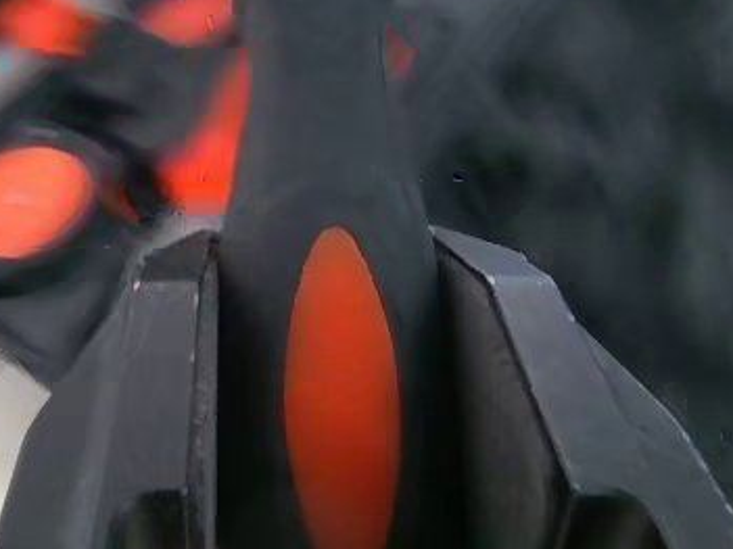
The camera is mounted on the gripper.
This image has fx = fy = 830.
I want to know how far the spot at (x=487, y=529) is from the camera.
2.8 in

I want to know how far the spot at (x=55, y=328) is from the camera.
8.6 in

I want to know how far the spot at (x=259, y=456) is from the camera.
2.9 in

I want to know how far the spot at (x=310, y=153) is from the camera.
3.2 in

